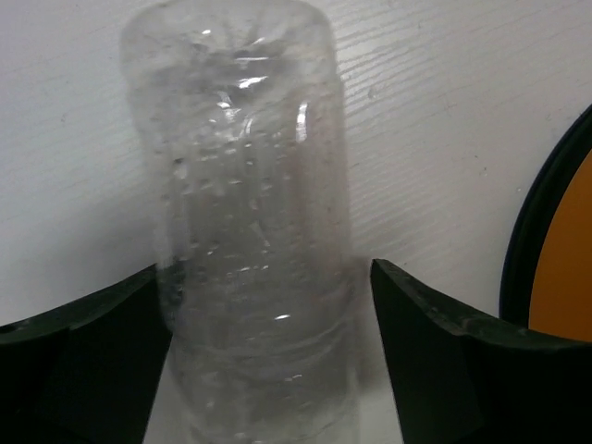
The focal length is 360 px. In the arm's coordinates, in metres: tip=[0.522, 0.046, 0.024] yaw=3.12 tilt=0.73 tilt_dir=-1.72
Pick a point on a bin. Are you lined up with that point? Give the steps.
Bin: at (566, 268)
Spot straight below the gripper: (276, 266)
Offset right in the picture ≈ 0.127 m
Offset up in the picture ≈ -0.003 m
Picture right, in the arm's axes = (cos(yaw), sin(yaw)) = (cos(3.12), sin(3.12)) = (-1.000, 0.022)
Picture up, in the arm's axes = (-sin(yaw), cos(yaw)) = (-0.022, -1.000)
Move = offset right · picture right + offset up · picture up = 0.127 · (-1.000, 0.022) + (-0.003) · (-0.022, -1.000) = (-0.127, 0.006) m
Target = tip + move = (0.522, 0.046) + (-0.127, 0.006) = (0.395, 0.052) m
Distance to move = √((-0.127)² + 0.006²) = 0.127 m
Lined up (within 0.02 m)? 0.127 ≥ 0.02, so no
